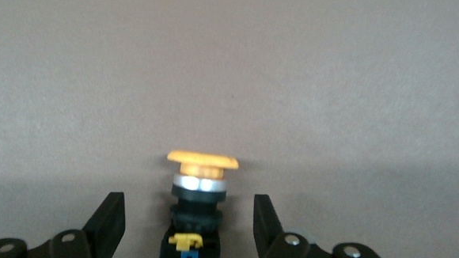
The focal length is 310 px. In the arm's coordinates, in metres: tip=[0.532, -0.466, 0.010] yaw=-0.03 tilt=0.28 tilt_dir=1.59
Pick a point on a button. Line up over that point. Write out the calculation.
Button: at (194, 227)
Going straight down, the gripper lands at: (188, 219)
Error right in the image ~ 0.004 m
Error up in the image ~ -0.001 m
Image right, in the arm's axes = (cos(yaw), sin(yaw)) = (cos(-0.03), sin(-0.03)) = (1.000, -0.030)
Image up, in the arm's axes = (-sin(yaw), cos(yaw)) = (0.030, 1.000)
Move = error right * image right + error up * image up = 0.004 * (1.000, -0.030) + (-0.001) * (0.030, 1.000) = (0.004, -0.001) m
New position = tip + move = (0.532, -0.466) + (0.004, -0.001) = (0.536, -0.467) m
Length of the move = sqrt(0.004**2 + (-0.001)**2) = 0.004 m
Lined up before moving (within 0.02 m)? 0.004 < 0.02, so yes
